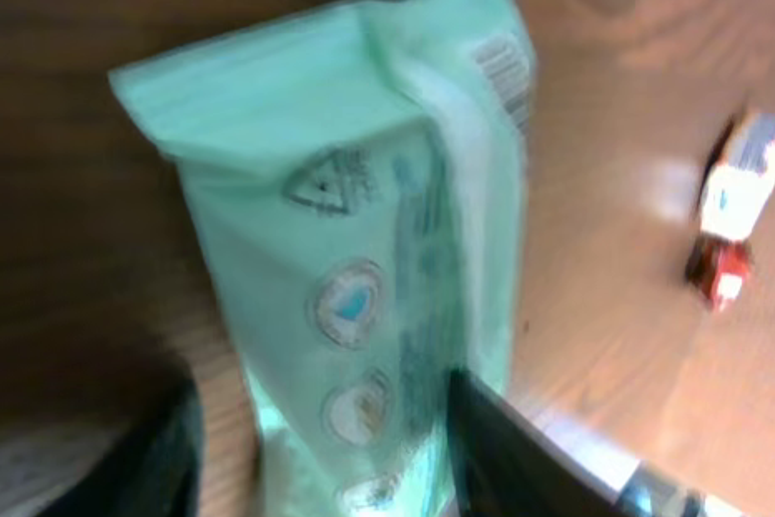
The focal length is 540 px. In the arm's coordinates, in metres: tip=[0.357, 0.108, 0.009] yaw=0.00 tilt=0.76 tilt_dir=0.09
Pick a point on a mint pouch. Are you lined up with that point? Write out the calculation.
Mint pouch: pixel (336, 118)
Where the gripper would land, going straight down: (273, 394)
Error right in the picture ≈ 0.013 m
Error up in the picture ≈ 0.051 m
Picture right, in the arm's axes = (cos(yaw), sin(yaw)) = (cos(0.00), sin(0.00)) = (1.000, 0.000)
Picture up, in the arm's axes = (-sin(yaw), cos(yaw)) = (0.000, 1.000)
Move = error right × picture right + error up × picture up = 0.013 × (1.000, 0.000) + 0.051 × (0.000, 1.000) = (0.013, 0.051) m
Target = tip + move = (0.357, 0.108) + (0.013, 0.051) = (0.370, 0.159) m
Distance to move = √(0.013² + 0.051²) = 0.053 m
Lined up (within 0.02 m)? 0.053 ≥ 0.02, so no
